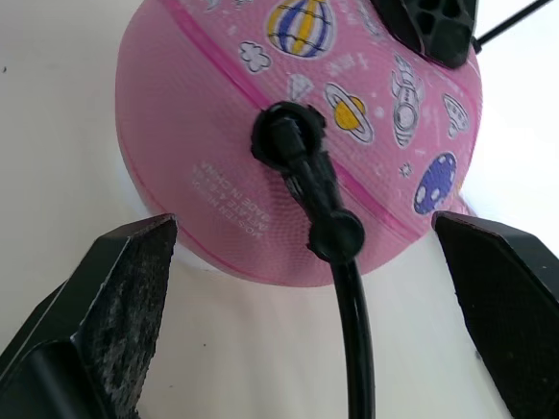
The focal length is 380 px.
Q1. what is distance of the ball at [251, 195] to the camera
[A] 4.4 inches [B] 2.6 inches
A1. A

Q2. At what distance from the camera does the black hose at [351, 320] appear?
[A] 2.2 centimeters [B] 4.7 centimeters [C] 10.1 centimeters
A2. C

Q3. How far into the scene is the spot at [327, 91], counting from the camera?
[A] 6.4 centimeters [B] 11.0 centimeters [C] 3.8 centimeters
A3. B

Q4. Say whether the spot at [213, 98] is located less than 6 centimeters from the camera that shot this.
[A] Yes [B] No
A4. B

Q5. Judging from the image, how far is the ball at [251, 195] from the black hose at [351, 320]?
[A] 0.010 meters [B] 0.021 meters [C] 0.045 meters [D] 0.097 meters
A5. C

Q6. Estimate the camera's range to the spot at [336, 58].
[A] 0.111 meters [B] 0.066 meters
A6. A

